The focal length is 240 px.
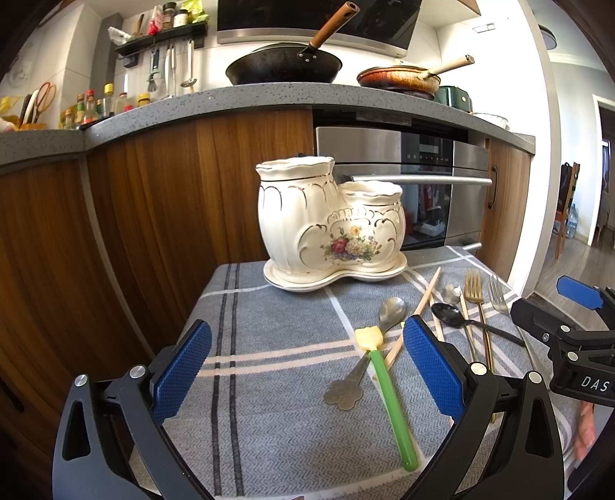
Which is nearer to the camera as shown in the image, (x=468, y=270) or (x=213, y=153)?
(x=468, y=270)

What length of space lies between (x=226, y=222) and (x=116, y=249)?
0.836 ft

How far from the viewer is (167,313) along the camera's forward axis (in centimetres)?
46.3

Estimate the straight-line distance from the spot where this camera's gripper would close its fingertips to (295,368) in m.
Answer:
0.08

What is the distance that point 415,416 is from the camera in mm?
129

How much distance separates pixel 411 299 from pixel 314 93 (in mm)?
367

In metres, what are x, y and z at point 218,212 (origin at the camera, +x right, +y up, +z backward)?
(-0.167, 0.078, -0.418)

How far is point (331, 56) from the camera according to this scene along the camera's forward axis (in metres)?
0.48

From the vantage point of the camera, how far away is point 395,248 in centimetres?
26.5

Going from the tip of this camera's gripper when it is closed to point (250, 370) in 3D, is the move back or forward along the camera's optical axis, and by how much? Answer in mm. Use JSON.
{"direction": "forward", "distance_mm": 52}

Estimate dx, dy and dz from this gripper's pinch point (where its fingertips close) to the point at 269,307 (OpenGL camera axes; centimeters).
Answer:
(-4.3, -2.6, -12.9)

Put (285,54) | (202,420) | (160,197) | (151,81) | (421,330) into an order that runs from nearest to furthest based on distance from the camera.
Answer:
1. (421,330)
2. (202,420)
3. (160,197)
4. (285,54)
5. (151,81)

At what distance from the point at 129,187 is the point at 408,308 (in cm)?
49.8

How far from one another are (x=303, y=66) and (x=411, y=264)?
0.55 metres

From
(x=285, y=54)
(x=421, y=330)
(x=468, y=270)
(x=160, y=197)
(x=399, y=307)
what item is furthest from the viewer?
(x=285, y=54)

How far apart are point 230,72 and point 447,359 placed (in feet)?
2.52

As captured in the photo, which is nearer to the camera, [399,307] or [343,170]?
[399,307]

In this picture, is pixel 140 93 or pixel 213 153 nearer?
pixel 213 153

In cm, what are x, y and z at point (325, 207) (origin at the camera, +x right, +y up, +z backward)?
(1.8, 4.6, -23.2)

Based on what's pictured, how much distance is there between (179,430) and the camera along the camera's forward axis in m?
0.12

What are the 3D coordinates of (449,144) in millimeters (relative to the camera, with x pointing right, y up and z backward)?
(377, 291, -499)

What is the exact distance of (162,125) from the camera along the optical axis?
31.8 centimetres

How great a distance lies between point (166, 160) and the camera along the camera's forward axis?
0.35 meters

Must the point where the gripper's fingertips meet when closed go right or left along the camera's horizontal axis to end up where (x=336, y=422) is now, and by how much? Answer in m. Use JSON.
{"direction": "right", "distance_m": 0.020}

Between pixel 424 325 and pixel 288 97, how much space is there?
39.9 centimetres

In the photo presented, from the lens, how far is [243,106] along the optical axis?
1.080 feet

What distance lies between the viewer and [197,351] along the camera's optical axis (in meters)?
0.09
